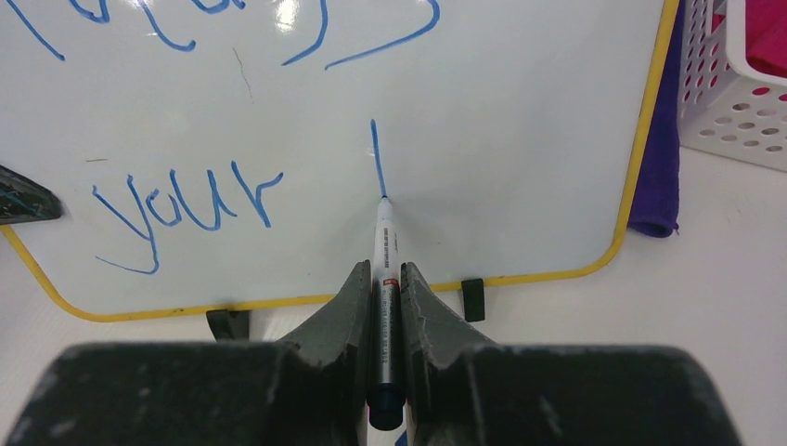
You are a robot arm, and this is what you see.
Operator: Is the whiteboard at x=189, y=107 left or right of the gripper, and by how much?
Robot: 98 millimeters to the left
Operator: Is 500 millimeters more than the distance from the fingertips to the purple cloth at x=654, y=206? Answer yes or no.
Robot: yes
Operator: How far away is the marker from the hand's fingertips?
Robot: 61 millimeters
Operator: What forward distance along the gripper's pointing direction separates the fingertips from the whiteboard?
Robot: 88 millimeters
